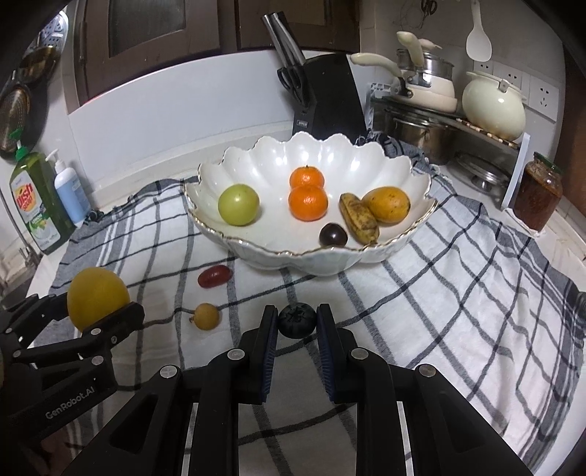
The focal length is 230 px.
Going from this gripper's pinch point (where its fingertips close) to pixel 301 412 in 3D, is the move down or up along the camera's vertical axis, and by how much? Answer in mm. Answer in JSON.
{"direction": "down", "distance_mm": 74}

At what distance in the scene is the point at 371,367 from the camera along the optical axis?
0.065 meters

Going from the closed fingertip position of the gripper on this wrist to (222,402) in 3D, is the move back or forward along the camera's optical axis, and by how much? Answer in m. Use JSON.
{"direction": "back", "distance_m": 0.079}

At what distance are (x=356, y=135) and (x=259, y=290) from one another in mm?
422

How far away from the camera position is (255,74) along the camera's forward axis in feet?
1.234

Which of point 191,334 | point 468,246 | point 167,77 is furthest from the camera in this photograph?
point 167,77

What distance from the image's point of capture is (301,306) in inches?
4.77

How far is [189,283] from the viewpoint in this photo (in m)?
0.214

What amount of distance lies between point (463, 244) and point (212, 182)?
0.343m

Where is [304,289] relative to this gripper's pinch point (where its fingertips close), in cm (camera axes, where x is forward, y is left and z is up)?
(7.7, -0.7, 0.2)

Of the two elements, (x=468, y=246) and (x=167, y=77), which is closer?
(x=468, y=246)

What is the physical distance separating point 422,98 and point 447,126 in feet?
0.278

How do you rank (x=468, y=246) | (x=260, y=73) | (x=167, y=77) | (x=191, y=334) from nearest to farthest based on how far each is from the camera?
(x=191, y=334) → (x=468, y=246) → (x=167, y=77) → (x=260, y=73)

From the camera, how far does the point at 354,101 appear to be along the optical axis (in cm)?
39.2

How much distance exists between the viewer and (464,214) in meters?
0.278

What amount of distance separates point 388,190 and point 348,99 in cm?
29.5

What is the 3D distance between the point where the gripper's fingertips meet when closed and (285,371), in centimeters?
5.7

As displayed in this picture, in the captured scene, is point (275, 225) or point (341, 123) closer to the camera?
point (275, 225)

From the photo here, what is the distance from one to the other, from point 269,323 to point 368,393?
0.185 ft

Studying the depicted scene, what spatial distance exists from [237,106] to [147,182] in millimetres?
263

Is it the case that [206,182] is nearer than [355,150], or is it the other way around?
[206,182]

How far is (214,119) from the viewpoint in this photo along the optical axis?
1.350 feet

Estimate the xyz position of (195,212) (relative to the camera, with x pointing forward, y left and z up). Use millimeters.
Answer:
(191, 92, 36)

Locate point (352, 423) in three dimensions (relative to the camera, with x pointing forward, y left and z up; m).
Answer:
(0.118, -0.039, -0.117)

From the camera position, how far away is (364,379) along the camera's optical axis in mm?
61

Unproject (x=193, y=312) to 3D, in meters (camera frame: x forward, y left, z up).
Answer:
(0.186, 0.094, -0.055)

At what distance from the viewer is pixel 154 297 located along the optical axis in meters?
0.201
